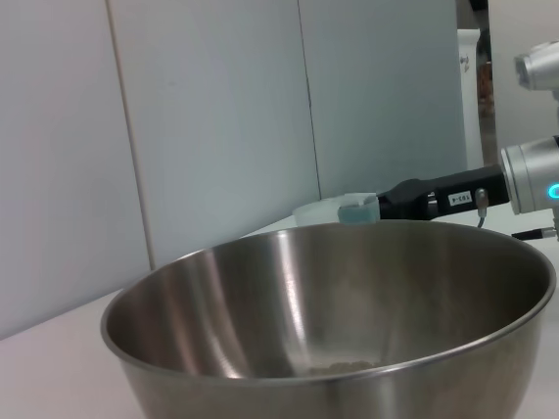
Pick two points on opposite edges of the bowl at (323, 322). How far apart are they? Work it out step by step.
Real size: about 19.6 cm
Edges: (102, 320), (541, 320)
Size in pixels = 541 - 102 = 439 px
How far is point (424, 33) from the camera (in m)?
1.249
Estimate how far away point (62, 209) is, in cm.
59.0
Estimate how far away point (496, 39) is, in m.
2.698
